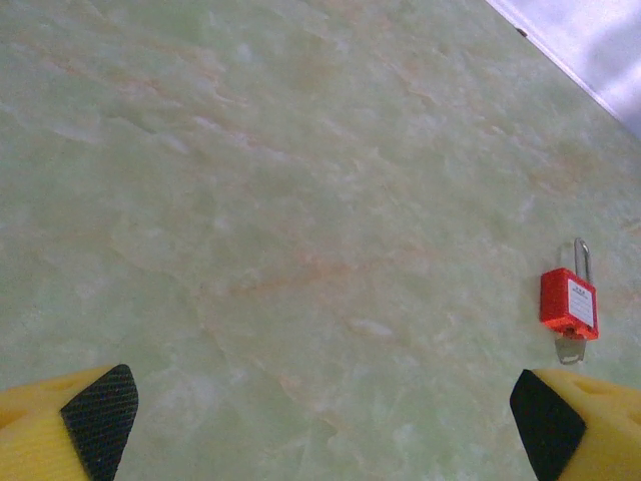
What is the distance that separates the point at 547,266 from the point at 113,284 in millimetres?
327

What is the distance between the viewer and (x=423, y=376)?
9.54 inches

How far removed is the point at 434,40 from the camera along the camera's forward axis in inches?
15.02

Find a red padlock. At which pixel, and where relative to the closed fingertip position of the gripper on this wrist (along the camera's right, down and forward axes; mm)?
(568, 300), offset (187, 16, 201)

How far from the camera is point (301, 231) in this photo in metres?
0.241

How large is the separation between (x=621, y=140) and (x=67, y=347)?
1.975 feet

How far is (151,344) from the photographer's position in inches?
7.28

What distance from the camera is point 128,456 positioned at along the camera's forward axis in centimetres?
16.5

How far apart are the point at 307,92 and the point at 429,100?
12.1 cm

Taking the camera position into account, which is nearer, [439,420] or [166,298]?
[166,298]

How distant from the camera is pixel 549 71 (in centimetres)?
46.7

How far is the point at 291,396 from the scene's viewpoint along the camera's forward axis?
20.4cm

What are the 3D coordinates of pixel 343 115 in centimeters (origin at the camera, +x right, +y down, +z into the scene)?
(1.7, -9.2, 29.2)

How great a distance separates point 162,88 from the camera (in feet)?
0.771

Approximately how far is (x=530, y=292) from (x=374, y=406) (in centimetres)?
17.3

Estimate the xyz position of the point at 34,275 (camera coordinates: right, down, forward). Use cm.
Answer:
(-12.8, 1.6, 17.4)

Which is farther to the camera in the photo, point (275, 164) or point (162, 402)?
point (275, 164)

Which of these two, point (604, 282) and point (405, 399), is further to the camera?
point (604, 282)
